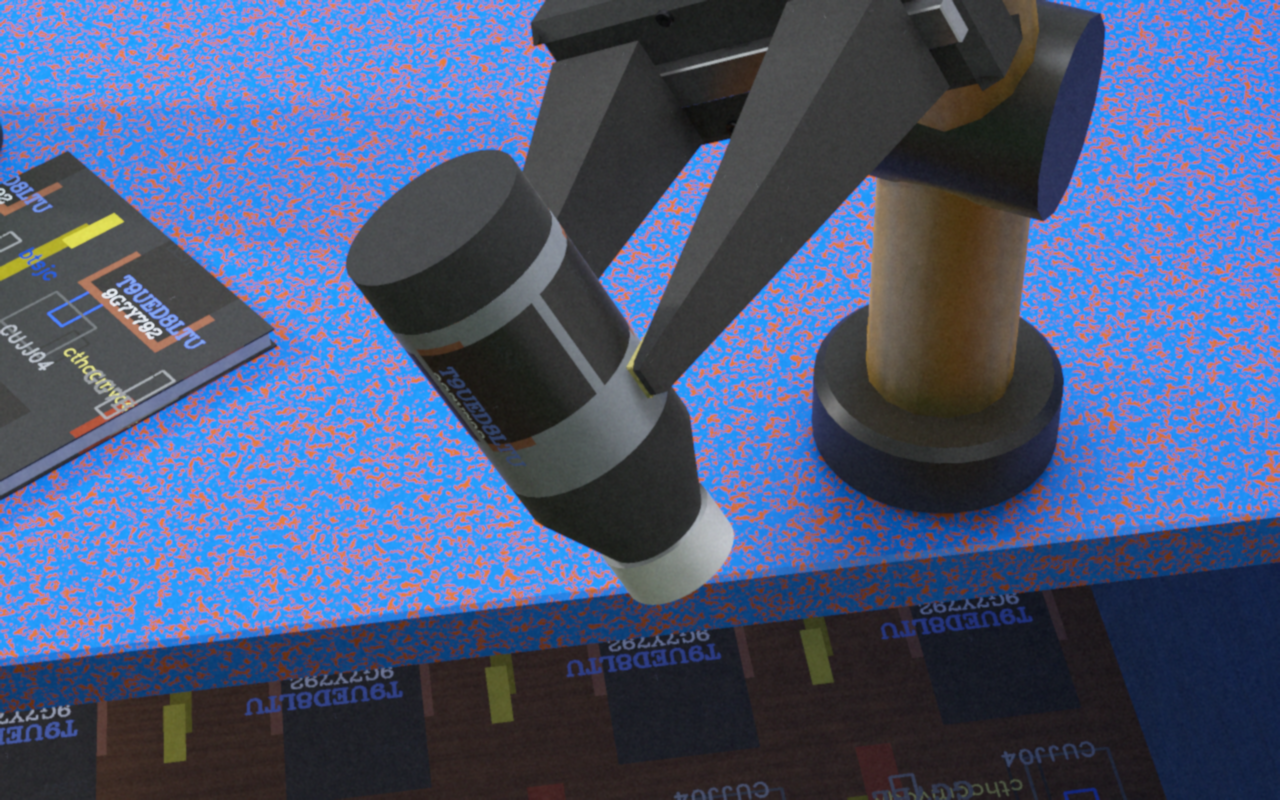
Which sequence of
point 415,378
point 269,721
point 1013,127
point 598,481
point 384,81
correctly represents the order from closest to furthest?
point 598,481 → point 1013,127 → point 415,378 → point 384,81 → point 269,721

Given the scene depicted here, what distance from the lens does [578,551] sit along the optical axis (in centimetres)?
96.1

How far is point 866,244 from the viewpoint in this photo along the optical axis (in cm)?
108.5

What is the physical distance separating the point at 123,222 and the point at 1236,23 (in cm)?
51.7

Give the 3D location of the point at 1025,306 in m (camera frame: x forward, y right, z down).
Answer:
(1.055, 0.158, -0.038)

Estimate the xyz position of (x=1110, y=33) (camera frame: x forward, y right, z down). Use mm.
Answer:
(1190, 218, -170)

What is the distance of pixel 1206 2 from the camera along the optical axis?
1.206 metres

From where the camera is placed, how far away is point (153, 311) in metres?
1.048

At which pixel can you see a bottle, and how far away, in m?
(541,370), 0.570 m

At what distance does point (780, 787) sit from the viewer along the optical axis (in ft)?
6.064

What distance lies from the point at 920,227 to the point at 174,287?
33.1 centimetres

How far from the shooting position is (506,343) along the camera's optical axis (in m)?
0.565

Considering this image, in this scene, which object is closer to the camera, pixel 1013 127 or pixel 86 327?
pixel 1013 127

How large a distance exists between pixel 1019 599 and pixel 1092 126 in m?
0.882

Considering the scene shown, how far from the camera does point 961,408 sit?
95.7 centimetres

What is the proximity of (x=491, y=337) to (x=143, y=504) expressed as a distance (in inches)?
17.77

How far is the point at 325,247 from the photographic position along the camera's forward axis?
3.577ft

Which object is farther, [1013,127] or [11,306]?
[11,306]
